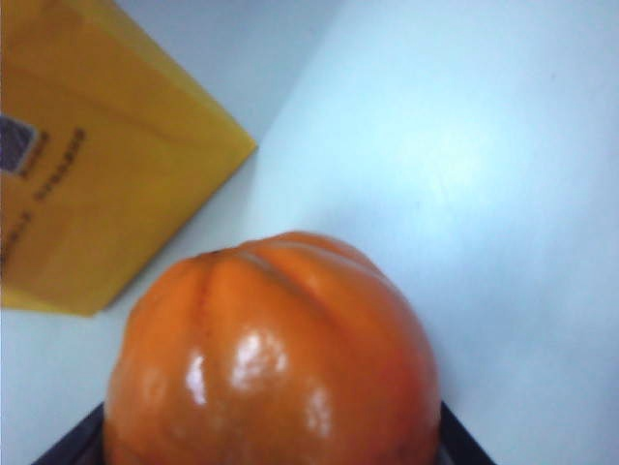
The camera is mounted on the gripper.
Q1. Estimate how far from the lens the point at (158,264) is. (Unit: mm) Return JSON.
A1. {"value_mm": 178}

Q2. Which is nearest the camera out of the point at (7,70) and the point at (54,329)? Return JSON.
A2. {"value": "point at (7,70)"}

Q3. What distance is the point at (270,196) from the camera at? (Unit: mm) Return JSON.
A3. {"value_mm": 168}

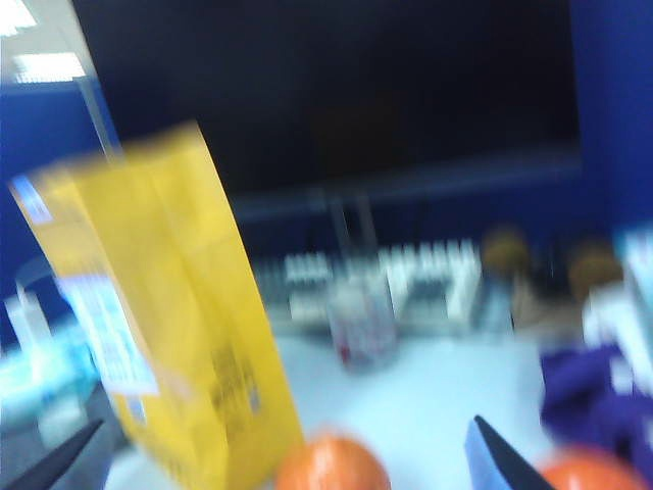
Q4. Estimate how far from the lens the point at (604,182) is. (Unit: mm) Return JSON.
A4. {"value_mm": 608}

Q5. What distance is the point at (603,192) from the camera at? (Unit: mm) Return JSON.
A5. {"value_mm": 613}

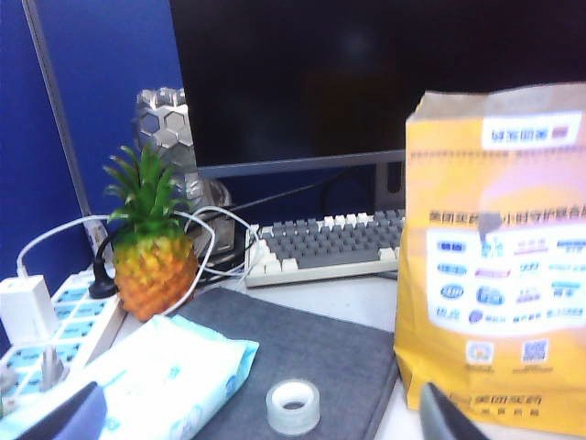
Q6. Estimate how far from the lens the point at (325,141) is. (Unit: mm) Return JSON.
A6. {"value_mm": 566}

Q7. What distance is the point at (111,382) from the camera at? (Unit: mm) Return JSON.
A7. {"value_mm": 352}

